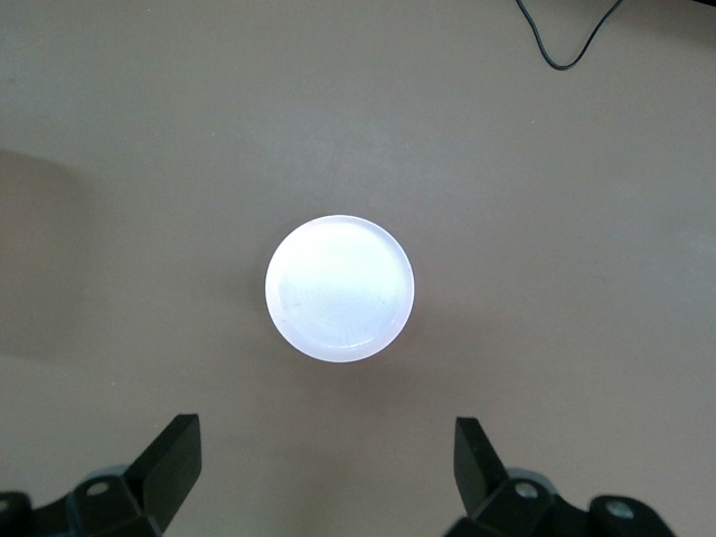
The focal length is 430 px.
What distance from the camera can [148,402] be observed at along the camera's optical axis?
0.574m

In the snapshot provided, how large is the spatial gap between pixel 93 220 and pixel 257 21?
0.322 meters

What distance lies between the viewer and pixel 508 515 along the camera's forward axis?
9.6 centimetres

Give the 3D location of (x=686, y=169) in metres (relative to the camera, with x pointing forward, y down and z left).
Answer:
(0.546, -0.129, -0.415)

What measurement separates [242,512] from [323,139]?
0.515 metres

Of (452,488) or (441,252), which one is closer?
(441,252)

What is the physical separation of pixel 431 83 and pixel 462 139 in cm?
7.8

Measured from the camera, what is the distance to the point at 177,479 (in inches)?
5.12

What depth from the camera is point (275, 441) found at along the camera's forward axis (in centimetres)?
58.2

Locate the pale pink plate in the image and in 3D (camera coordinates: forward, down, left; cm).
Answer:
[339, 288], at (55.5, 2.3, 2.7)

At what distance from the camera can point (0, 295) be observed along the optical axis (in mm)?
554

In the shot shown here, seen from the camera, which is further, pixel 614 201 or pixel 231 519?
pixel 231 519

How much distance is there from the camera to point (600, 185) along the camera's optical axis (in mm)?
547

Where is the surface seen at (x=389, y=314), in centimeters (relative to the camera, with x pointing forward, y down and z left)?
(55.8, 5.7, -3.7)

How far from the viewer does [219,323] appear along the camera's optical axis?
56.3cm

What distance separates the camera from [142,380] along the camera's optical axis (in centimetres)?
57.0

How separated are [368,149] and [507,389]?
0.364m
